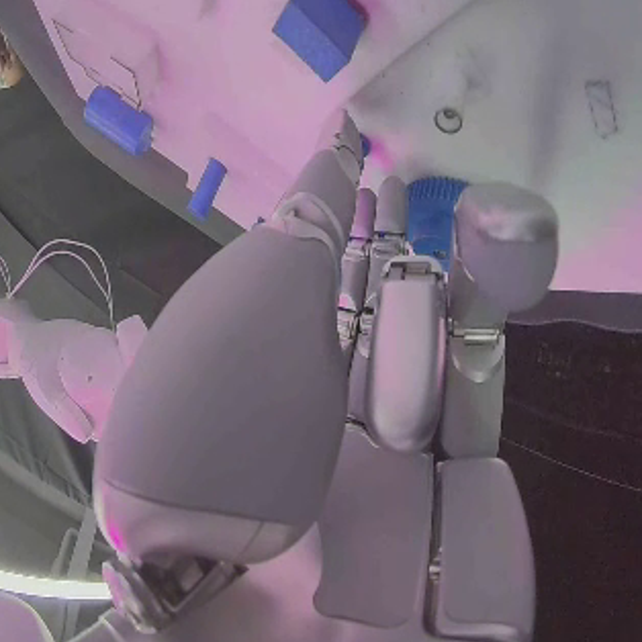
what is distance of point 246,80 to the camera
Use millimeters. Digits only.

109

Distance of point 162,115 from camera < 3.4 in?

No

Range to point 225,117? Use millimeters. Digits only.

146

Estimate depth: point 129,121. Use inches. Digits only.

7.0

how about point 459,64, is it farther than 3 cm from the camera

Yes

